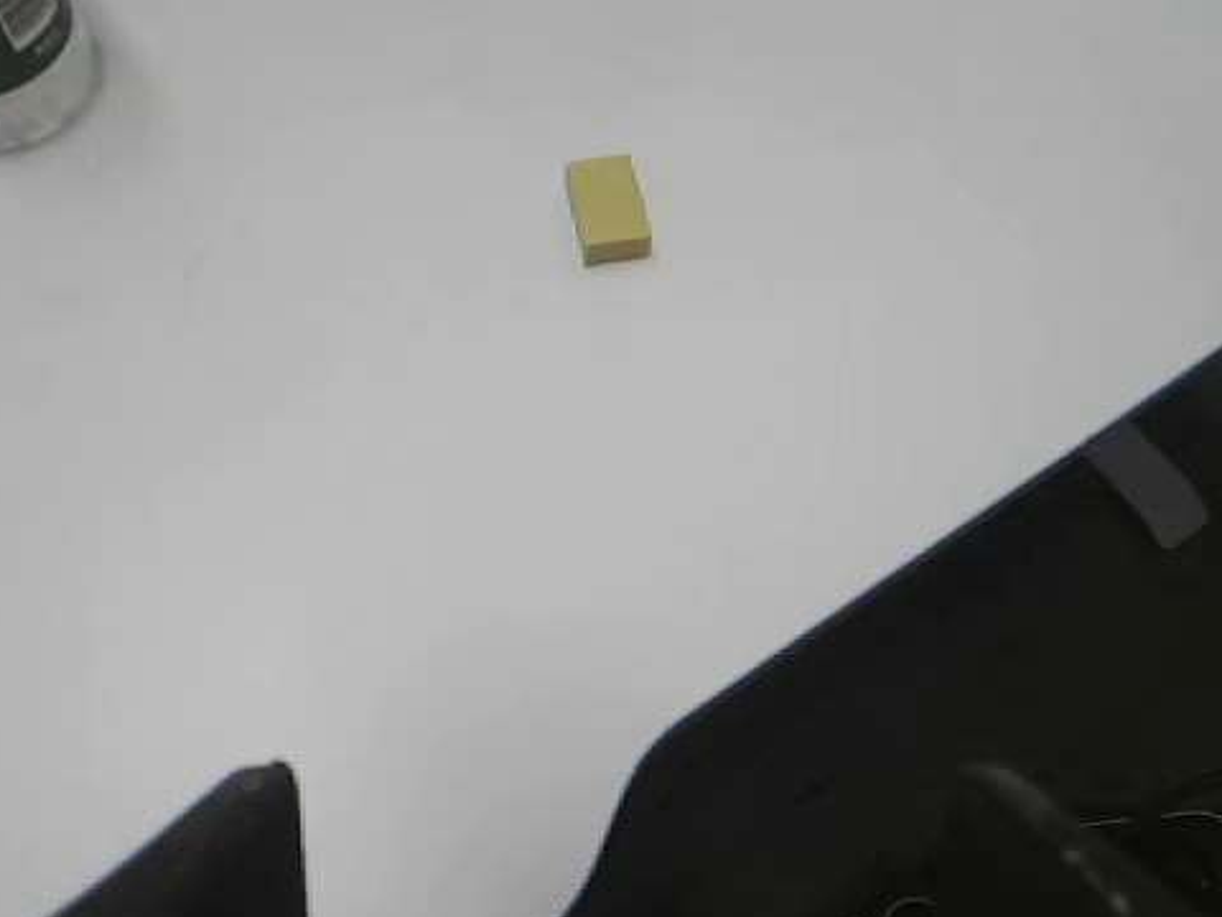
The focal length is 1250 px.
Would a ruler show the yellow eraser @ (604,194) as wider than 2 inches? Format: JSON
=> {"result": false}
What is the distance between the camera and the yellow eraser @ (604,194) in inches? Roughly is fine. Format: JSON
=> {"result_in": 15}
